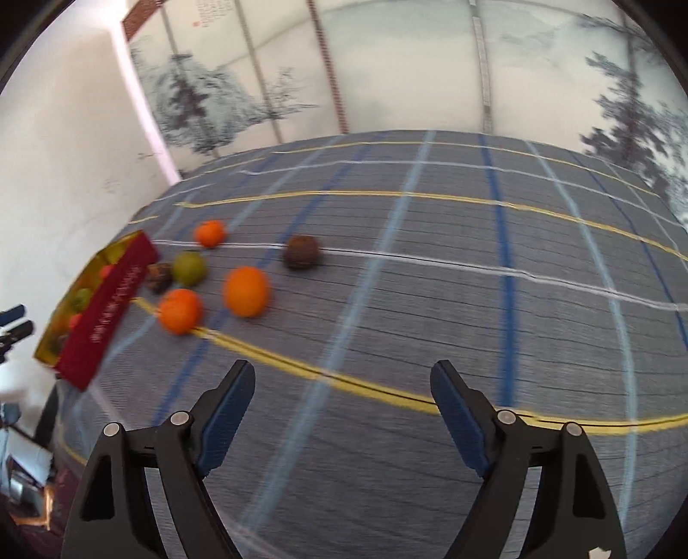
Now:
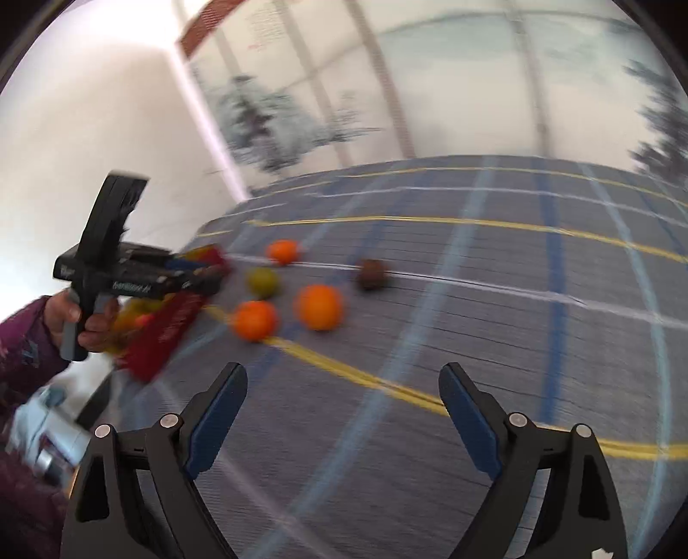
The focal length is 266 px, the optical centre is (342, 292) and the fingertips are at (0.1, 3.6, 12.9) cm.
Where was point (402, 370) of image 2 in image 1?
[344, 357]
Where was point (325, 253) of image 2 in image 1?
[255, 233]
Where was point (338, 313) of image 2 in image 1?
[269, 297]
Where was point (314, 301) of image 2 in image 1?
[243, 285]
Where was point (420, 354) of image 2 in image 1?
[362, 338]
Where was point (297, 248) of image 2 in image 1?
[225, 229]
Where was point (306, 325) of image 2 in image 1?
[235, 312]
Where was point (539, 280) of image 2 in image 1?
[488, 254]
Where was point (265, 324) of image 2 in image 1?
[192, 314]
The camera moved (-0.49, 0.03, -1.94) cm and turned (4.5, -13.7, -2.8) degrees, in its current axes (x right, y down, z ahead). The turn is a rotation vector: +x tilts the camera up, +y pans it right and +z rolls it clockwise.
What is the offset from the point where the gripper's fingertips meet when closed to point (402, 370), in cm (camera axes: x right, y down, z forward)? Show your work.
Same point in image 1: (344, 357)
Lens distortion: too large to triangulate
Estimated depth ≈ 17.0 cm
Right of the camera ≈ 4.0 cm
Down from the camera ≈ 5.2 cm
Offset = (right, down, depth) − fingertips = (4.0, 5.2, 17.0) − (0.1, 3.6, 12.9) = (3.9, 1.6, 4.1) cm
If I closed now, would that point be between the fingertips? no
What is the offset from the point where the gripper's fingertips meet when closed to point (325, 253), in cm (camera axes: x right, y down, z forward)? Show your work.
Same point in image 1: (255, 233)
Lens distortion: small
Without the rotation = (255, 233) rotated by (-4.5, 13.7, 2.8) degrees = (324, 254)
Parallax in x = 324 − 325 = -1 px, too small to triangulate
Estimated depth ≈ 33.0 cm
Right of the camera = (x − centre x) × depth / focal length = (325 − 342) × 33.0 / 266 = -2.1 cm
Down from the camera = (y − centre y) × depth / focal length = (253 − 292) × 33.0 / 266 = -4.8 cm
Offset = (right, down, depth) − fingertips = (-2.1, -4.8, 33.0) − (0.1, 3.6, 12.9) = (-2.2, -8.4, 20.1) cm
If I closed now, would that point be between the fingertips? no
